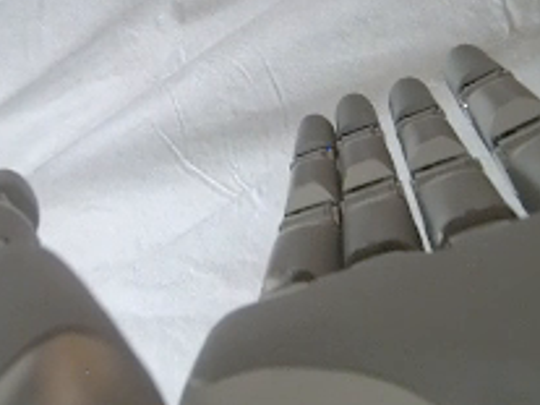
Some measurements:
Q: If I'm looking through this camera, how far away is pixel (191,220)? Reply in plain English.
A: 68.8 centimeters, roughly.
Q: Give the depth of pixel (50,223) relative to the camera. Reply in plain English.
A: Estimated at 75.9 centimeters.
Q: Please report the distance between the lens and pixel (165,145). Reply in plain English.
A: Roughly 69.2 centimeters.
Q: Estimate the distance from the camera to pixel (170,66). Reply in plain English.
A: Looks like 66.2 centimeters.
Q: I need to know: is pixel (90,24) over 40 centimeters from the camera? True or false?
A: True.
Q: Quick one: depth of pixel (238,160)? Reply in plain English.
A: Depth: 65.9 centimeters.
